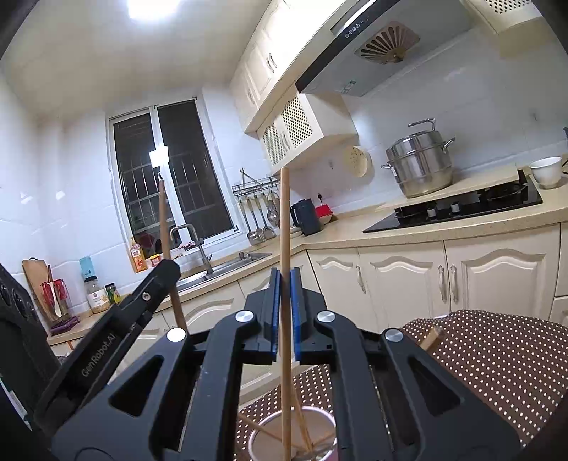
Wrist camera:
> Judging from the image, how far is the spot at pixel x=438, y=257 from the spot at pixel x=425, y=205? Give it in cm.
About 24.5 centimetres apart.
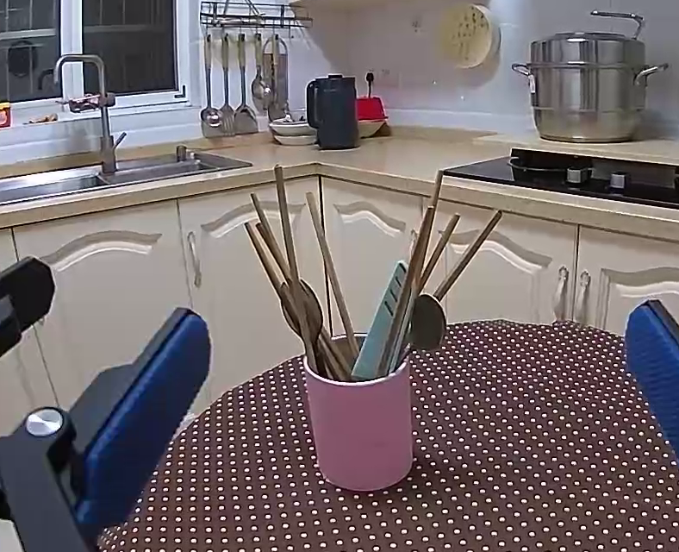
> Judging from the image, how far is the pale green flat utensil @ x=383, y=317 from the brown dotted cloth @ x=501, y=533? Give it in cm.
About 18.0 centimetres apart.
